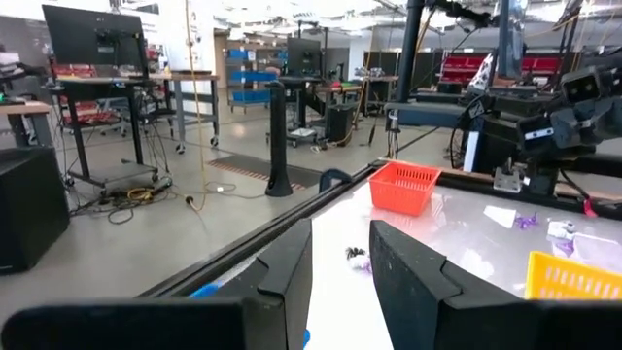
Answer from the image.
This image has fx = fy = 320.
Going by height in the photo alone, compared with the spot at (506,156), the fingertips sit lower.
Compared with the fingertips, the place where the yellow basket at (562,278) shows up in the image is lower.
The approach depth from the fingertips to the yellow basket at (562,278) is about 201 millimeters.
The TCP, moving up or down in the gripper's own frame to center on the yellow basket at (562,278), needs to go 174 millimeters down.
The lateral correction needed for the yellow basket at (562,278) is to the right.
